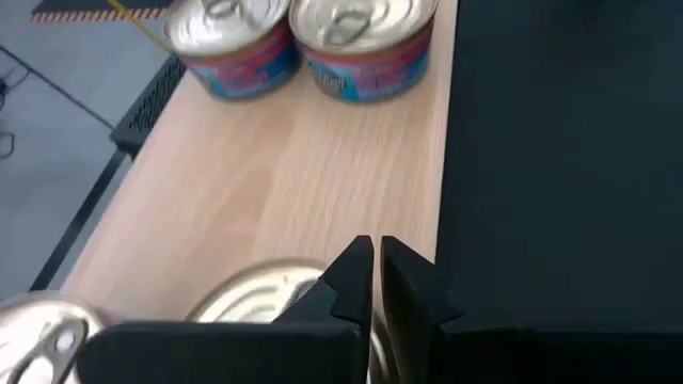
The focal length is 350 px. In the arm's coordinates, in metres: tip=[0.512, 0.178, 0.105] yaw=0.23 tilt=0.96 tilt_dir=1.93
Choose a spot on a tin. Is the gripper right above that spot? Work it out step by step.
Tin: pixel (364, 37)
Going straight down, the gripper lands at: (396, 328)
Gap right in the picture ≈ 0.000 m
Gap up in the picture ≈ 0.130 m
Picture right, in the arm's axes = (cos(yaw), sin(yaw)) = (cos(0.23), sin(0.23)) = (0.974, 0.228)
Picture up, in the arm's axes = (-sin(yaw), cos(yaw)) = (-0.228, 0.974)
Move = gap right × picture right + gap up × picture up = 0.000 × (0.974, 0.228) + 0.130 × (-0.228, 0.974) = (-0.030, 0.127) m
Goal = tip + move = (0.512, 0.178) + (-0.030, 0.127) = (0.482, 0.305) m
Length of the move = √((-0.030)² + 0.127²) = 0.130 m
Lined up (within 0.02 m)? 0.130 ≥ 0.02, so no
